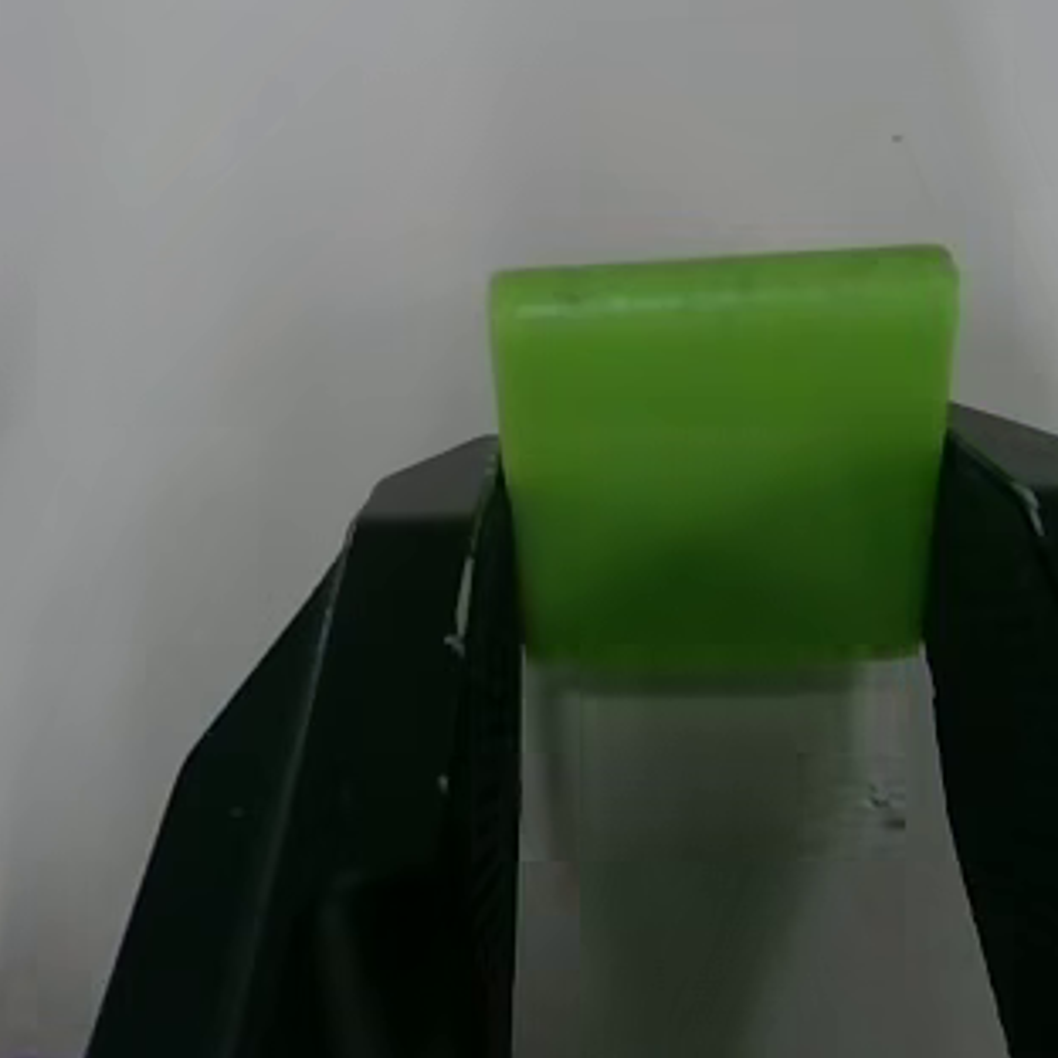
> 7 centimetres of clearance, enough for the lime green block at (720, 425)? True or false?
true
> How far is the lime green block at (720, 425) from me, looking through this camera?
8.4 centimetres
